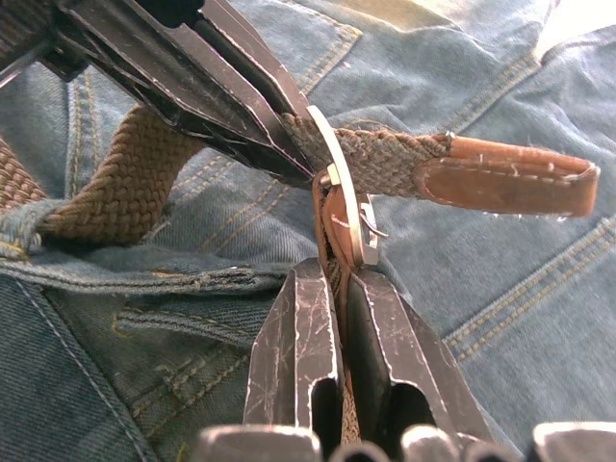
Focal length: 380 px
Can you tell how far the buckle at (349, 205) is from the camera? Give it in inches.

3.7 in.

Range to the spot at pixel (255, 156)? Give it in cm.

10.8 cm.

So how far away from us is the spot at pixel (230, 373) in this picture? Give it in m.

0.130 m.

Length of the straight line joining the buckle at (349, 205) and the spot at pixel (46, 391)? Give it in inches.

4.7 in.

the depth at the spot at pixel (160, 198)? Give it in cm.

15.2 cm.

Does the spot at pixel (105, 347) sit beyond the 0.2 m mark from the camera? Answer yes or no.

No.

